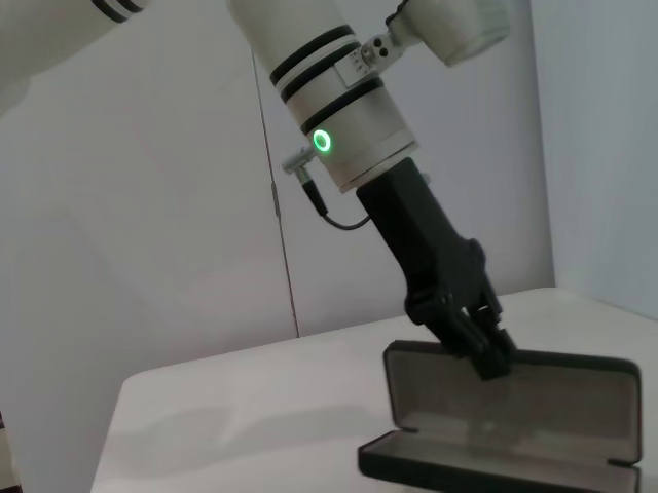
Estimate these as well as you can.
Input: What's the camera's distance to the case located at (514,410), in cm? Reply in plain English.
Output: The range from the camera to the case located at (514,410) is 42.0 cm.
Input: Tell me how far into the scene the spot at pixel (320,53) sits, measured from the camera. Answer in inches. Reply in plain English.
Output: The depth of the spot at pixel (320,53) is 13.4 in.
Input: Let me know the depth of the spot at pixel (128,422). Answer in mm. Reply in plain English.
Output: In camera coordinates, the spot at pixel (128,422) has a depth of 611 mm.
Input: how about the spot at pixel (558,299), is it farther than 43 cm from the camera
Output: Yes.
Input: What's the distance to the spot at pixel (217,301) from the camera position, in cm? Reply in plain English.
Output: From the viewpoint of this photo, the spot at pixel (217,301) is 77.7 cm away.
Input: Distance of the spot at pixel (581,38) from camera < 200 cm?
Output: Yes.
